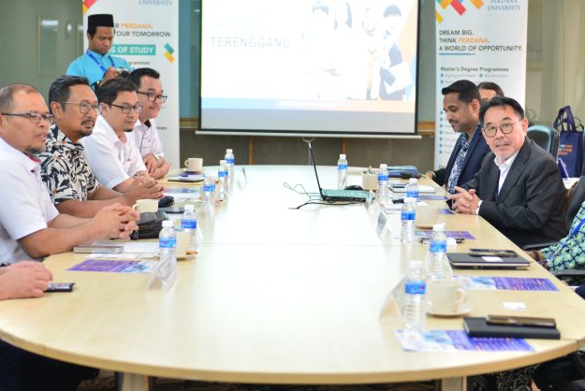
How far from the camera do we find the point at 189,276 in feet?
8.99

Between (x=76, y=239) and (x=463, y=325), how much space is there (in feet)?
4.93

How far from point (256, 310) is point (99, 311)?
402 millimetres

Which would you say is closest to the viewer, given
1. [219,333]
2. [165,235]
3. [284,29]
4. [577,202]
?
[219,333]

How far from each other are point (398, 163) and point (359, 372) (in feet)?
25.2

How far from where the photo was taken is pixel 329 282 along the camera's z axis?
2.68m

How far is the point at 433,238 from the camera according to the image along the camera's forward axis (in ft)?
8.97

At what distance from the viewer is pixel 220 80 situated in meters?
9.13

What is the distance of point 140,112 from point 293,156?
3.48 meters

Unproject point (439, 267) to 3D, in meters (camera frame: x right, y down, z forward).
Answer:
(0.45, 0.22, 2.69)

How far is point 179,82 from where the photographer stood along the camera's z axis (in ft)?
30.6

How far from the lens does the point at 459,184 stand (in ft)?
17.7

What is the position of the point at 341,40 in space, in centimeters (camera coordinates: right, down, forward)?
(50, -158, 900)

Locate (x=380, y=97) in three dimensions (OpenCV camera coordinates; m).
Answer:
(0.90, -1.00, 9.06)

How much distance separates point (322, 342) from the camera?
203 centimetres

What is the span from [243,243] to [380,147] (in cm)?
617

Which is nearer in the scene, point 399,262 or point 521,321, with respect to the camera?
point 521,321

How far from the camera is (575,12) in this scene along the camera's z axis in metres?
9.39

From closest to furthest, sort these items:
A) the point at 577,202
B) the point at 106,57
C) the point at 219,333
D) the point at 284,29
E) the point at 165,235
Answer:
1. the point at 219,333
2. the point at 165,235
3. the point at 577,202
4. the point at 106,57
5. the point at 284,29

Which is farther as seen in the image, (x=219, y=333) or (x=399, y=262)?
(x=399, y=262)

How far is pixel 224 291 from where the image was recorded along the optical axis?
2545mm

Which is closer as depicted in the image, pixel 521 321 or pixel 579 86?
pixel 521 321

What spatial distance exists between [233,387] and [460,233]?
4.20 ft
